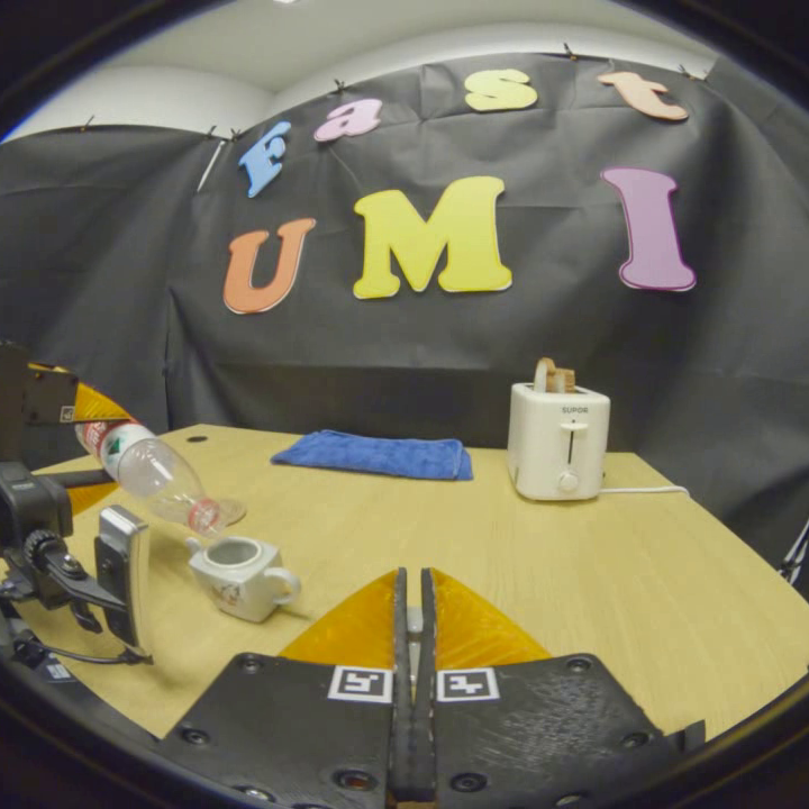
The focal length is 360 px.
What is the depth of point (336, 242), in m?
0.77
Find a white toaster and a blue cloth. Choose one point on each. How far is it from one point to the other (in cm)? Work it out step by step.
White toaster: at (558, 417), depth ≈ 42.7 cm
Blue cloth: at (334, 451), depth ≈ 63.4 cm
Offset across the image ≈ 34.1 cm
Depth offset = 63.4 - 42.7 = 20.7 cm
Distance = √(offset across the image² + depth offset²) = √(34.1² + 20.7²) = 39.9 cm
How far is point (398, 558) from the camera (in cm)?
33.1
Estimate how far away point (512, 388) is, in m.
0.61
